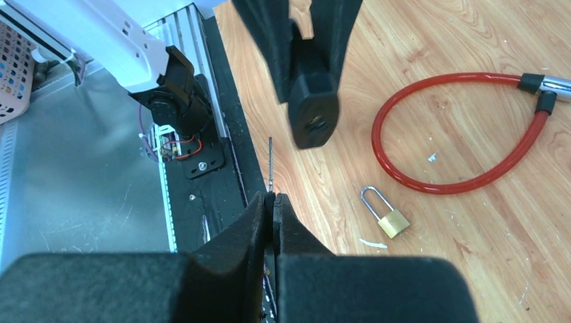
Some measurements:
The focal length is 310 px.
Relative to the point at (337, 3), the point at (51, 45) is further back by 47.9 centimetres.
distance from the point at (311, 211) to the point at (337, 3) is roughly 30.5 centimetres
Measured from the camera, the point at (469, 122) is 41.1 centimetres away.
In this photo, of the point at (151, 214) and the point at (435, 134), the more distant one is the point at (151, 214).
